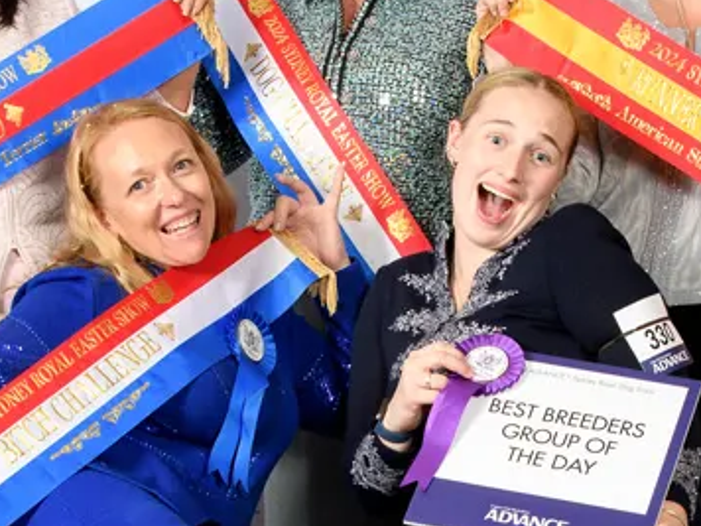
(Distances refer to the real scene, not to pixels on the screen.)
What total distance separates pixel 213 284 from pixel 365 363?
0.79ft

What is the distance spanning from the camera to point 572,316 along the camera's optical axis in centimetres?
246

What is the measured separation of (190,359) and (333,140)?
0.47 m

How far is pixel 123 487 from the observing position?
2.49 metres

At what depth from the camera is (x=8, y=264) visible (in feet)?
9.64

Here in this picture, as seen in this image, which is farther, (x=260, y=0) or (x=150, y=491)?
(x=260, y=0)

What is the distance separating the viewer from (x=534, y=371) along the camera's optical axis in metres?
2.43

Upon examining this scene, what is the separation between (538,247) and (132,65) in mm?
748

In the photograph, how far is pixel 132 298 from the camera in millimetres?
2608

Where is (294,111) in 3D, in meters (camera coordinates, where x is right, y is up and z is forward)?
(-0.08, 0.22, 2.93)

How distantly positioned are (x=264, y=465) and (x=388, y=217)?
0.45 metres

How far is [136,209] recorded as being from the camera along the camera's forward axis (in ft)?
8.55

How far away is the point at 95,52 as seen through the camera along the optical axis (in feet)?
9.50

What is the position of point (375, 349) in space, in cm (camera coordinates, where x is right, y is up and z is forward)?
(3, -11, 257)

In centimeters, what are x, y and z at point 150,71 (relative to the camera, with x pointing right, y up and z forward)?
(-30, 28, 292)

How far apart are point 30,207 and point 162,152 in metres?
0.44

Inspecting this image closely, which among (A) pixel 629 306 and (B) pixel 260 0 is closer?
(A) pixel 629 306

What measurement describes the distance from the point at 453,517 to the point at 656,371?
12.2 inches

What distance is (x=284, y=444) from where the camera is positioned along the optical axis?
2.69 m

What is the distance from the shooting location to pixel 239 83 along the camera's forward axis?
2976 millimetres
